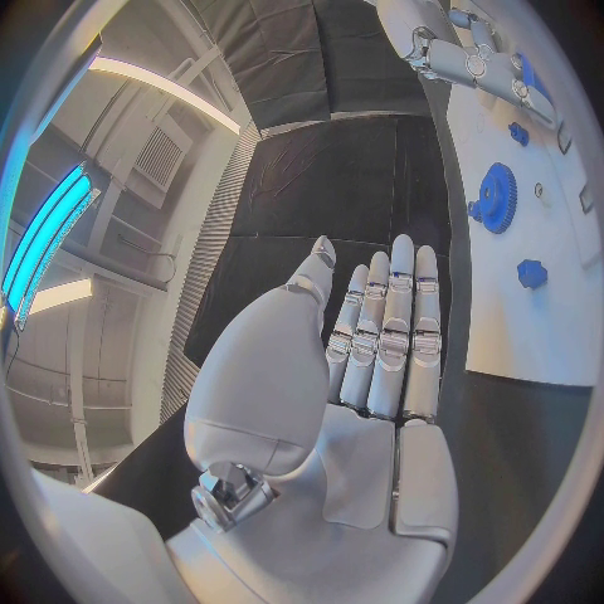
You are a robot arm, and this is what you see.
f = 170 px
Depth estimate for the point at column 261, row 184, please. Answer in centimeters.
109.3
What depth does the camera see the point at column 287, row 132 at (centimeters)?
108.5
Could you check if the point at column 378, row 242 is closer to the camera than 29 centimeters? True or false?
False
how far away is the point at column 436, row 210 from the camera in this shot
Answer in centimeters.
60.7
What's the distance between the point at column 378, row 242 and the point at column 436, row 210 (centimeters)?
31.4
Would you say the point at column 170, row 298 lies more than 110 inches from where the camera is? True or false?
False
